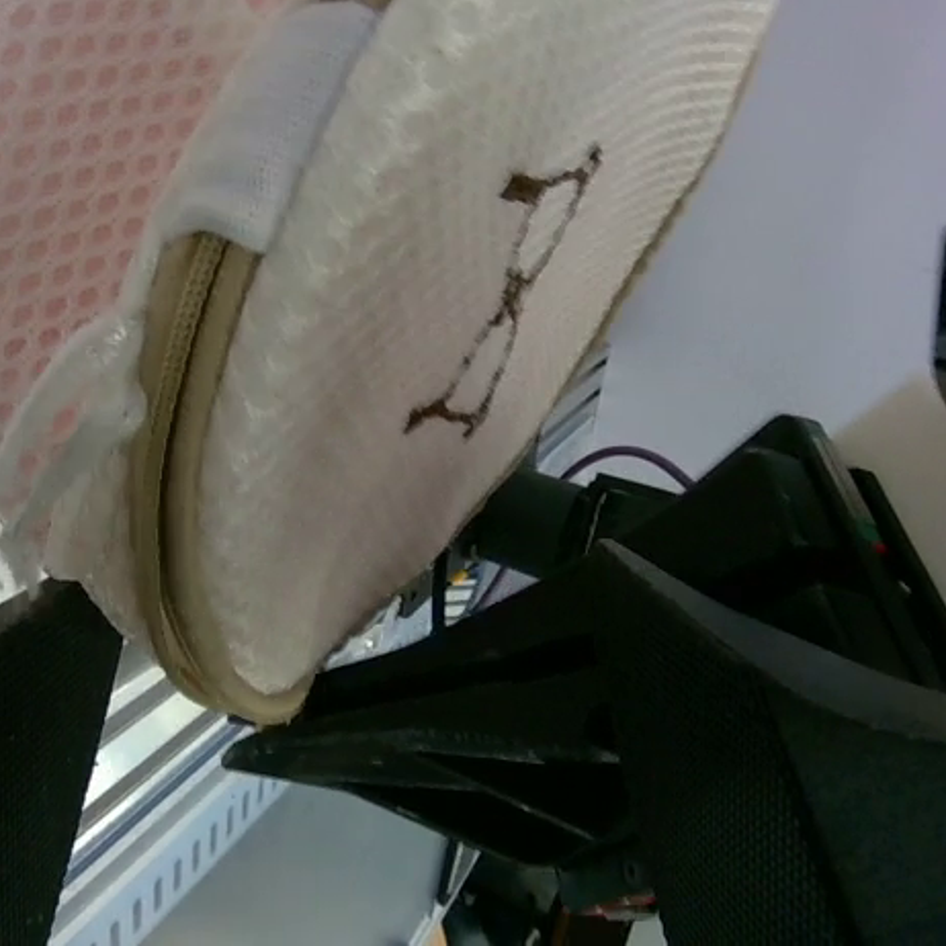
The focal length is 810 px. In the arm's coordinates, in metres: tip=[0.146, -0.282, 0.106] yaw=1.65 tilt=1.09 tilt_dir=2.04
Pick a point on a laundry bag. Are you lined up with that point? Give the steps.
Laundry bag: at (240, 254)
Going straight down, the gripper lands at: (3, 437)
Gap right in the image ≈ -0.035 m, after correcting for the viewing angle (in raw pixels, the point is right of the landing spot)
Gap up in the image ≈ 0.068 m
Image right, in the arm's axes = (cos(yaw), sin(yaw)) = (cos(1.65), sin(1.65)) = (-0.079, 0.997)
Image up, in the arm's axes = (-sin(yaw), cos(yaw)) = (-0.997, -0.079)
Move = gap right × image right + gap up × image up = -0.035 × (-0.079, 0.997) + 0.068 × (-0.997, -0.079) = (-0.065, -0.040) m
New position = tip + move = (0.146, -0.282) + (-0.065, -0.040) = (0.081, -0.322) m
Length of the move = √((-0.065)² + (-0.040)²) = 0.076 m
Lined up (within 0.02 m)? 0.076 ≥ 0.02, so no
